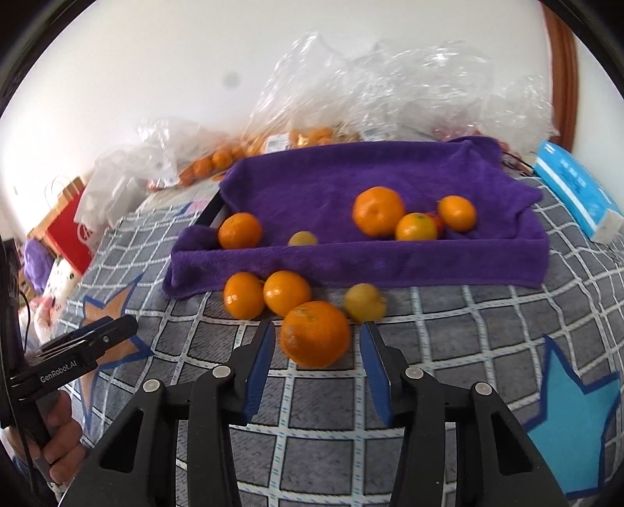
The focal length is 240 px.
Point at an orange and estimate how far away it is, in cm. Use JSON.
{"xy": [315, 333], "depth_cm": 12.5}
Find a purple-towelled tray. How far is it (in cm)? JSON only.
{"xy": [351, 265], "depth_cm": 16.0}
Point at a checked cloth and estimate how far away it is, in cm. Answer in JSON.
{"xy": [448, 351], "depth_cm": 12.8}
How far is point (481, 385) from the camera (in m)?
0.062
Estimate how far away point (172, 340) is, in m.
0.164
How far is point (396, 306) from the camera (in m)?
0.160
